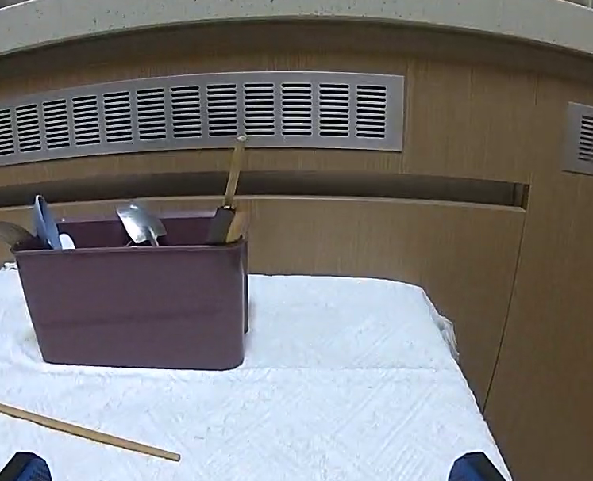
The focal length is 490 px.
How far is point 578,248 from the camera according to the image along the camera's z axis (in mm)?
523

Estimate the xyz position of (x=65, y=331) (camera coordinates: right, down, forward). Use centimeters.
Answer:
(-18.7, 7.0, 35.9)

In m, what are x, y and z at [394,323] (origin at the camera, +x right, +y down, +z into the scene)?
(0.091, 0.075, 0.444)

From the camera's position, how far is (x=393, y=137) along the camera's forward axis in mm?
494

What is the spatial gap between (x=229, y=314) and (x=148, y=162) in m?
0.23

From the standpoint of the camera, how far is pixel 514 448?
2.043ft

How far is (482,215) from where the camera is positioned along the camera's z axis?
51.6cm

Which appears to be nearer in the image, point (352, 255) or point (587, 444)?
point (352, 255)

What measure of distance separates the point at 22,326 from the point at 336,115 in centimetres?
38.0

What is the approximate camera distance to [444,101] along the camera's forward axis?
48.0cm

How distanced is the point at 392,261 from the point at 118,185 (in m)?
0.32

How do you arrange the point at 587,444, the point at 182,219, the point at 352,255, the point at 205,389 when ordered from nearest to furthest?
1. the point at 205,389
2. the point at 182,219
3. the point at 352,255
4. the point at 587,444

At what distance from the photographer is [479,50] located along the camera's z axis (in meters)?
0.46

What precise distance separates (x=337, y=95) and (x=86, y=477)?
40.7 cm

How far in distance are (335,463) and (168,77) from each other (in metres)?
0.40

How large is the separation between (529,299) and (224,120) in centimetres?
40.6

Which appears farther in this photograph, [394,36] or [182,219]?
[394,36]

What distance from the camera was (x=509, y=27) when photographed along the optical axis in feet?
1.40

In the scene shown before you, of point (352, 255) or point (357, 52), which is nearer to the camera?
point (357, 52)

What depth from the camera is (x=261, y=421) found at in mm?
316

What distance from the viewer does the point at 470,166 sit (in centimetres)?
50.1

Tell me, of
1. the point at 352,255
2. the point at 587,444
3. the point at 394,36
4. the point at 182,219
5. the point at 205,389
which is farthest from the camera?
the point at 587,444

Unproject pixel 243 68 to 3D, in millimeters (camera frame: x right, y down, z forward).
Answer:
(-50, -176, 474)
